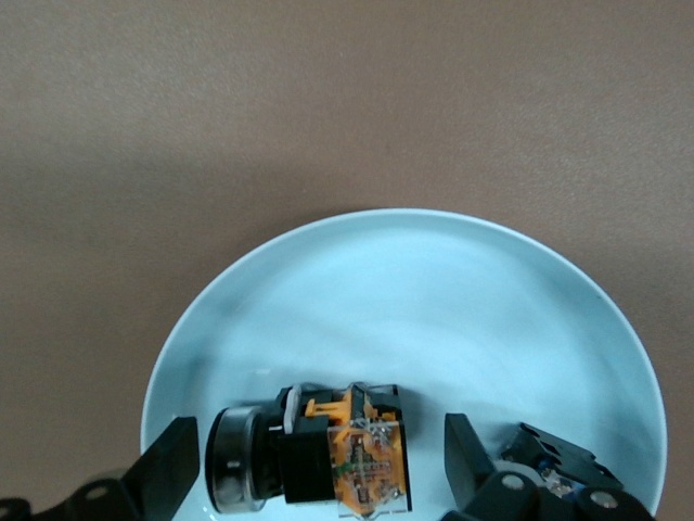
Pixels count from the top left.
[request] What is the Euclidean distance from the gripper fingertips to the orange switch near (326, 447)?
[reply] Something like 31 mm.
